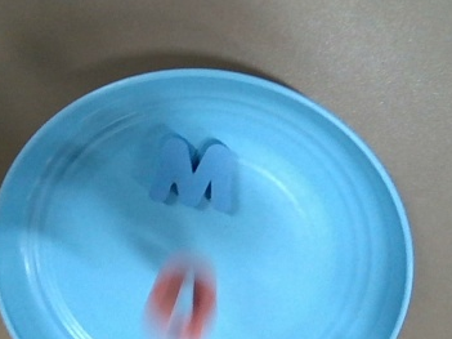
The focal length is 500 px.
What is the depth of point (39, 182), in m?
0.23
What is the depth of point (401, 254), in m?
0.22
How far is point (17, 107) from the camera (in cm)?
23.4
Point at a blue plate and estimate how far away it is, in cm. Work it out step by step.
Location: (309, 254)
Edges: (3, 314), (396, 195)
Size in pixels = sqrt((396 - 3)**2 + (314 - 195)**2) = 411 px
Physical size ~ 19.4 cm
Distance from the camera = focal length * physical size / size in pixels = 500 * 19.4 / 411 = 23.6 cm
